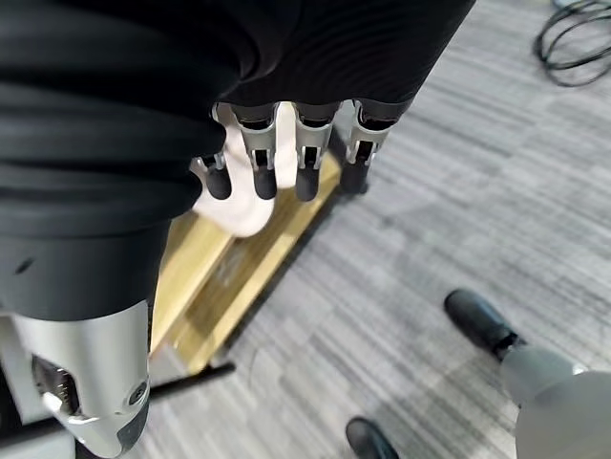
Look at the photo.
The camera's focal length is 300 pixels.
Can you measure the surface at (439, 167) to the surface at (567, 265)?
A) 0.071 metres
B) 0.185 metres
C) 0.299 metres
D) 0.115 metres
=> C) 0.299 metres
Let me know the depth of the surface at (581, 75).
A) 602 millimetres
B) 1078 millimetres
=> A) 602 millimetres
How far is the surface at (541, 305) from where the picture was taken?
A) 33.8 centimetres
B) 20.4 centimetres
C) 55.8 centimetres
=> C) 55.8 centimetres
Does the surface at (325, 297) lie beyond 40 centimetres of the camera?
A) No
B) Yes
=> B) Yes
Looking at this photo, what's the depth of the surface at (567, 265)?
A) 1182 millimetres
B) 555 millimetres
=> B) 555 millimetres
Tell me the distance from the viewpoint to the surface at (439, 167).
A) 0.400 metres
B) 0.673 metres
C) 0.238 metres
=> B) 0.673 metres
